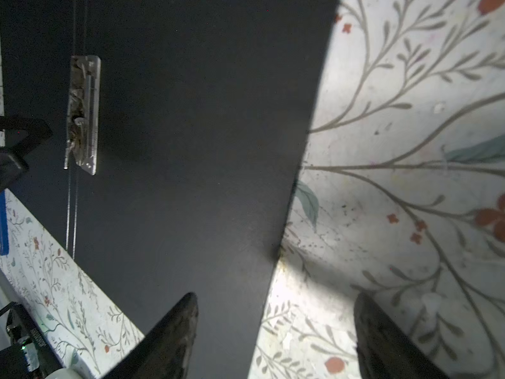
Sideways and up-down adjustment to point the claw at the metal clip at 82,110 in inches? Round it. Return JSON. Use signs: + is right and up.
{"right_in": -7, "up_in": 2}
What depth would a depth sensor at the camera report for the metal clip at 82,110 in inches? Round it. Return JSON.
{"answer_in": 8}
